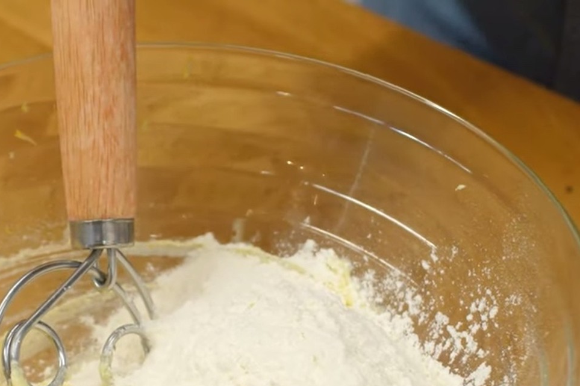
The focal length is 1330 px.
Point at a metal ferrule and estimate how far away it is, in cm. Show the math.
Location: (103, 233)
Edges: (70, 234), (134, 231)
Span in the image = √((134 - 70)² + (234 - 231)²) = 64 px
True span ≈ 2.2 cm
Distance from the camera = focal length · true span / span in the image = 1330 · 2.2 / 64 = 45.7 cm
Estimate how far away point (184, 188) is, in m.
0.536
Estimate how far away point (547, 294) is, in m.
0.447
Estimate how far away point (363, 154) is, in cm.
51.1
